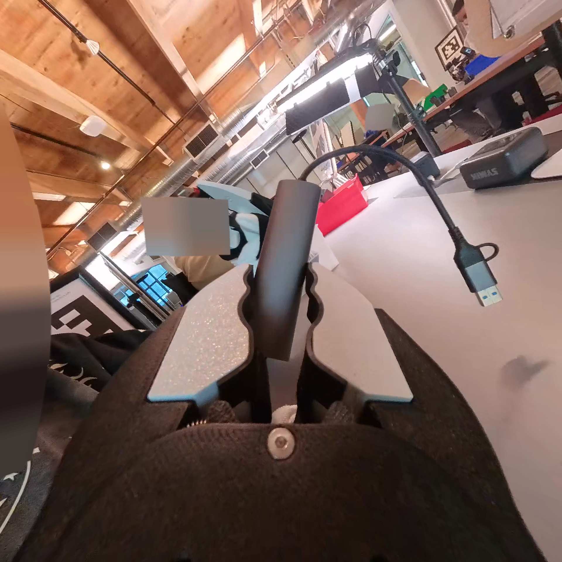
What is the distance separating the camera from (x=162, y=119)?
4.183 m

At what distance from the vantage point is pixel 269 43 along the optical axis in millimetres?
4130

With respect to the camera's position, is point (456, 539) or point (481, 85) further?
point (481, 85)

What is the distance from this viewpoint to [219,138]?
4301 millimetres

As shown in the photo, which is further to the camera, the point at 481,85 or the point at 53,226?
the point at 53,226

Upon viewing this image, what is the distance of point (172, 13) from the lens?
2.784m

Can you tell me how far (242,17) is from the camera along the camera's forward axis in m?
3.470

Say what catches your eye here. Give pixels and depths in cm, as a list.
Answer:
- pale grey tabletop (426, 334): 22.4 cm
- dangling silver USB plug (482, 279): 15.1 cm
- slim dark-grey metal hub (284, 273): 12.5 cm

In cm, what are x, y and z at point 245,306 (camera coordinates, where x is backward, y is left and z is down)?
(-9.9, 1.5, 1.1)

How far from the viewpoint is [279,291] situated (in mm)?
123

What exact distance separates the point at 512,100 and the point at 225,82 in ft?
14.467

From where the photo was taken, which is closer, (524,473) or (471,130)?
(524,473)

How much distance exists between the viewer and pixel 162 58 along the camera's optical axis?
316.3 centimetres

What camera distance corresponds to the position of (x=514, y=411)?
0.139 m

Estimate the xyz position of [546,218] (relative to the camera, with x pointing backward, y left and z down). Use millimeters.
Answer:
(-238, -268, -63)

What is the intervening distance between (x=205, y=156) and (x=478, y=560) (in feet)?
17.159

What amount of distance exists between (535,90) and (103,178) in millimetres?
5876

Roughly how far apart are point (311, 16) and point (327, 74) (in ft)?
17.327
